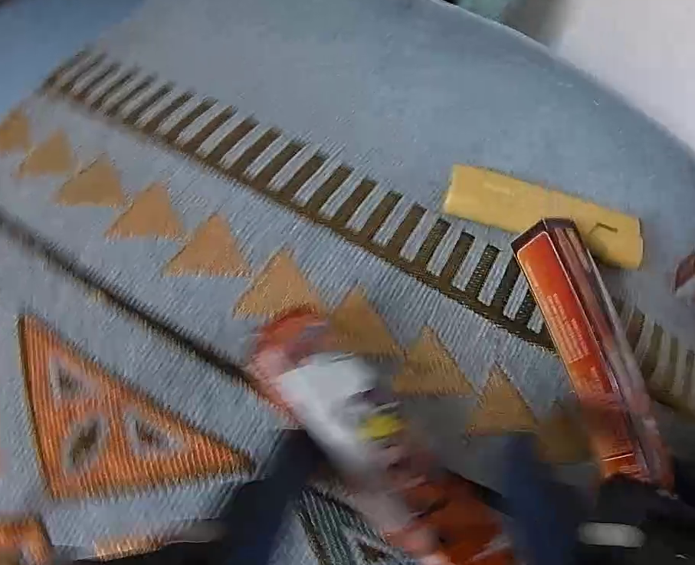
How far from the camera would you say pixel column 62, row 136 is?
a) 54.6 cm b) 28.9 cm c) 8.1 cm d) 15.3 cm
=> d
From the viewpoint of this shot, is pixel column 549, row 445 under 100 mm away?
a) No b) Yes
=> a
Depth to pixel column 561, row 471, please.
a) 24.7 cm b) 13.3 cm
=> b
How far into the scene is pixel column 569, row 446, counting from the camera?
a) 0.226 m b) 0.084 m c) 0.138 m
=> c
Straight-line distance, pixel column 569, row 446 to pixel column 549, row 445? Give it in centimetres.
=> 0.8 cm.
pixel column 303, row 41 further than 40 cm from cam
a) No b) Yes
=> a
